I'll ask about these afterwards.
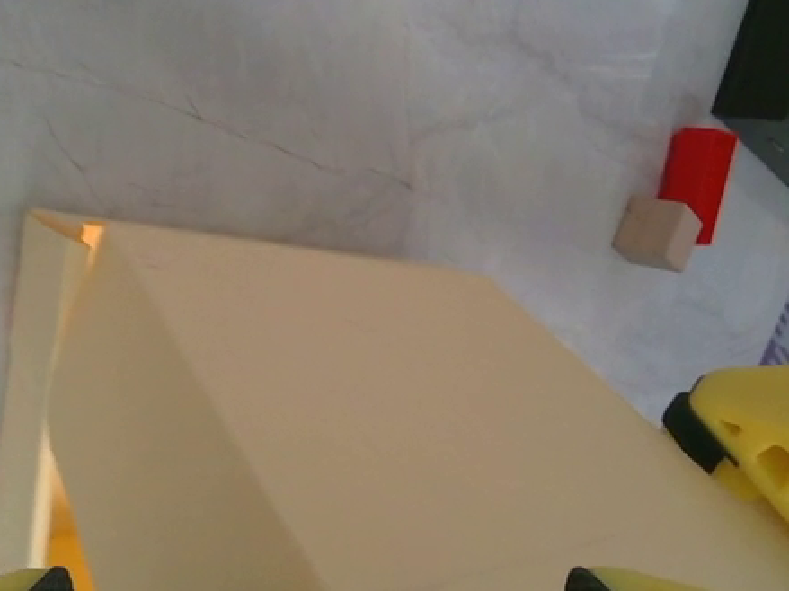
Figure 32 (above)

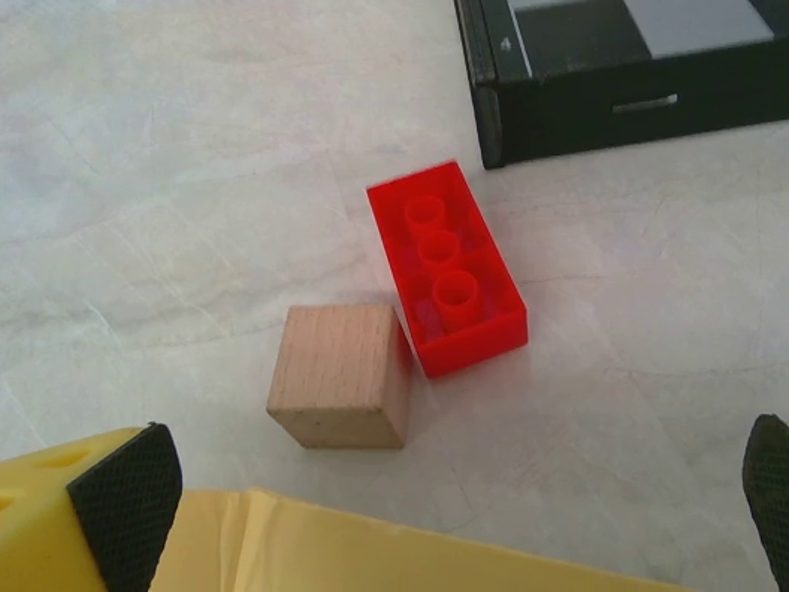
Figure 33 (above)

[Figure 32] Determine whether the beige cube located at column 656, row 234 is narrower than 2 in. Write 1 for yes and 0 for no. 1
